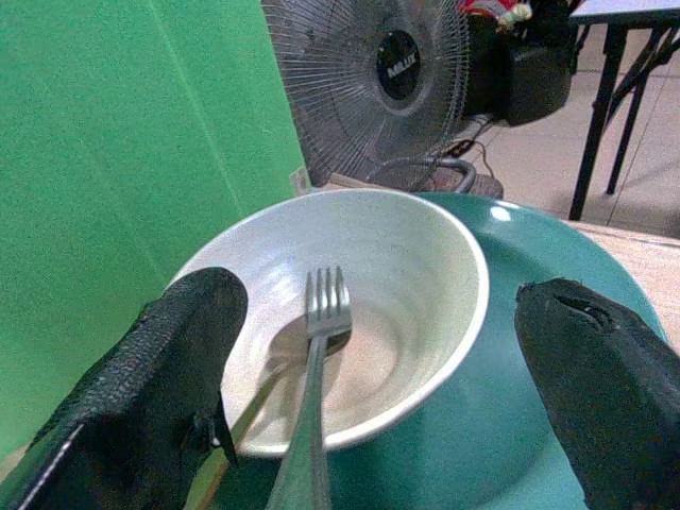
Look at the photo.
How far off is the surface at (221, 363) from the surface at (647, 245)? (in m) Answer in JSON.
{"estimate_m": 0.285}
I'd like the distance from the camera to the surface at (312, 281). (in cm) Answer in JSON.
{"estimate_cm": 25.8}
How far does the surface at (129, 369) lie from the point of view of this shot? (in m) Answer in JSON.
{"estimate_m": 0.062}
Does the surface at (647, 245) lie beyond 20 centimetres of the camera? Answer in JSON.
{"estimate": true}
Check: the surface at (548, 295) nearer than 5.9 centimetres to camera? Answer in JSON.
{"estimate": false}
